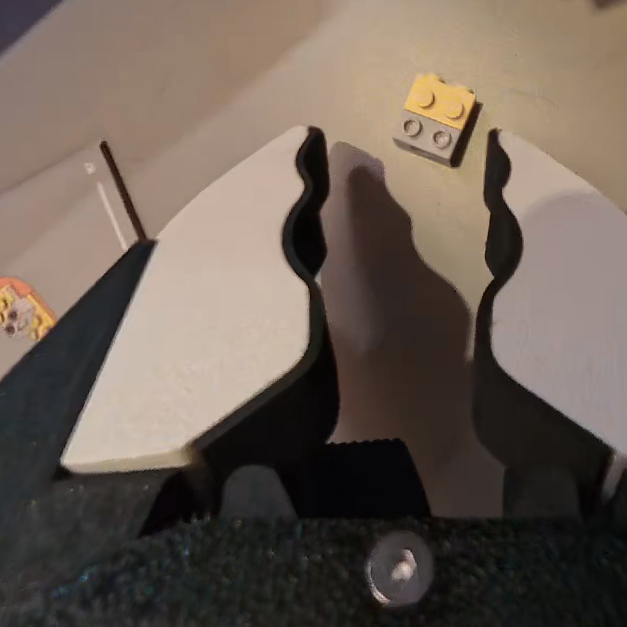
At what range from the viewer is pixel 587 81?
0.123m

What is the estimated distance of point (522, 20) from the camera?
12.5 cm

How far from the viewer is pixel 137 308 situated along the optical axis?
86 mm

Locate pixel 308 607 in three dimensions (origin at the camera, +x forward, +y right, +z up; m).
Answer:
(0.054, 0.001, -0.023)

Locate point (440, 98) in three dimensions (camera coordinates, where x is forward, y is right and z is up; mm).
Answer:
(129, 32, 54)

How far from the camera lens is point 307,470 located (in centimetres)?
16.9

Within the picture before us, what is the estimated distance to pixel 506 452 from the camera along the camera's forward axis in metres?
0.076

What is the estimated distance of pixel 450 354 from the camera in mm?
150

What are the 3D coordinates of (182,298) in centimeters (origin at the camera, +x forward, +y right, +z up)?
(8.6, -1.8, 0.3)

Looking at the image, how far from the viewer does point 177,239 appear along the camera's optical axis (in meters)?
0.096

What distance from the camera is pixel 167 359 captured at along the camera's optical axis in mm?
79

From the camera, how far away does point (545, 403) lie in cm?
6.7
